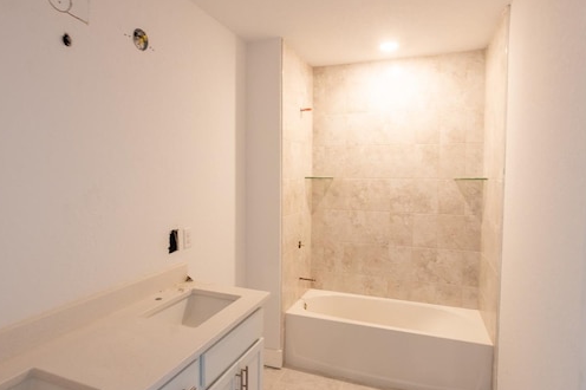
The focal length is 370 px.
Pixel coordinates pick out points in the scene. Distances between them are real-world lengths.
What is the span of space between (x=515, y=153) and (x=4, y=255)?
2.36 m

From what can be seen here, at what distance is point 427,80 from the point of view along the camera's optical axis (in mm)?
3241

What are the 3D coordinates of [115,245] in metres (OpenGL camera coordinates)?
(-0.81, -0.23, -1.63)

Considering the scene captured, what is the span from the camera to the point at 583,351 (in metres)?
0.80

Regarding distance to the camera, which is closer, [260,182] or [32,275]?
[32,275]

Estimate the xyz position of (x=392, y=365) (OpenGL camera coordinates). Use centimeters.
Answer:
(72, -124, -276)

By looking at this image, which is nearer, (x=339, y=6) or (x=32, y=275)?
(x=32, y=275)

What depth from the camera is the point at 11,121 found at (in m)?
1.19

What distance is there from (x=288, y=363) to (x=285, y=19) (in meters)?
2.56

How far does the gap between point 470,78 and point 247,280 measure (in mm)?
2434

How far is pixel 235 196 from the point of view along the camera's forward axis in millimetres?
2747

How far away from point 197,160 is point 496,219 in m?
1.95

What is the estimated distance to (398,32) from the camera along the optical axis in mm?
2674

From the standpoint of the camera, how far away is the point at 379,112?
11.1 feet

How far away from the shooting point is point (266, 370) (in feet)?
9.56

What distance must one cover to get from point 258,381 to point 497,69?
2.44m

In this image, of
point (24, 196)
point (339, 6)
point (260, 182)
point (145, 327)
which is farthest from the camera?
point (260, 182)

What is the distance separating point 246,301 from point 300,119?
191 cm

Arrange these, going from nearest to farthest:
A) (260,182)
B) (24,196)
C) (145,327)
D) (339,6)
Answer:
(24,196), (145,327), (339,6), (260,182)

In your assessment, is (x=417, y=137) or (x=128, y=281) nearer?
(x=128, y=281)

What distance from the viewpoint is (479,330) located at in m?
2.83

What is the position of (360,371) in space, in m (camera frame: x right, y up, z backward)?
(0.50, -1.32, -2.82)

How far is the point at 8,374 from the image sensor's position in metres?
1.09
